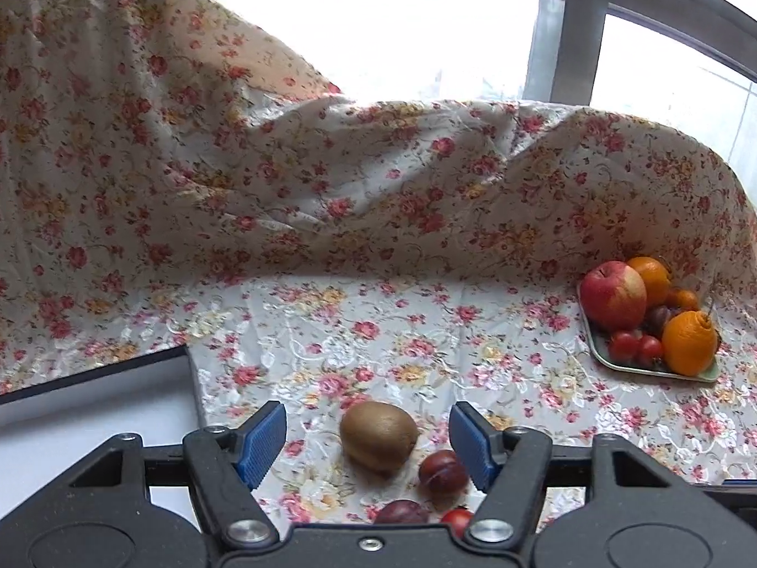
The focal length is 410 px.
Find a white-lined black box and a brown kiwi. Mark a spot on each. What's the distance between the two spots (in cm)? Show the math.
White-lined black box: pixel (37, 439), depth ≈ 27.1 cm
Brown kiwi: pixel (377, 434), depth ≈ 27.1 cm
Gap in the image plane ≈ 31.3 cm
Depth gap = 27.1 − 27.1 = 0.0 cm
Distance = √(gap in the image plane² + depth gap²) = √(31.3² + 0.0²) = 31.3 cm
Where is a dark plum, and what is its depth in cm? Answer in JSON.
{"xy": [442, 472], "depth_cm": 26.1}
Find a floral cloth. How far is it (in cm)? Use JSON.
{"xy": [313, 202], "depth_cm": 43.6}
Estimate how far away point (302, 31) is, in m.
0.53
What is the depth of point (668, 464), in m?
0.28
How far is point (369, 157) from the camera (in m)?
0.42
